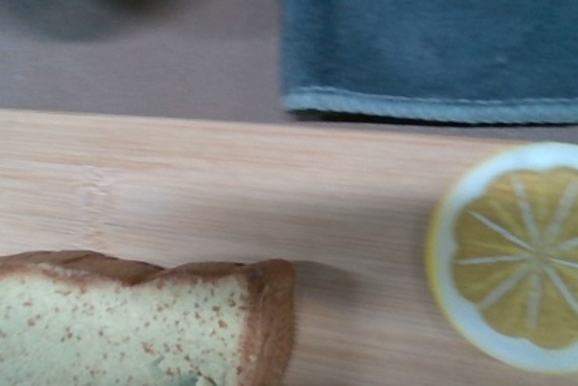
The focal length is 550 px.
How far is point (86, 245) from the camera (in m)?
0.18
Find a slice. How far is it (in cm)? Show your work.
Location: (554, 246)
Edges: (554, 143), (554, 371)
Span in the image = 371 - 143 = 228 px
Real span: about 5.8 cm
Depth = focal length * real span / span in the image = 550 * 5.8 / 228 = 14.0 cm
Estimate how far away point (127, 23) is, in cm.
18.5
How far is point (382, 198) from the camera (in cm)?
15.1
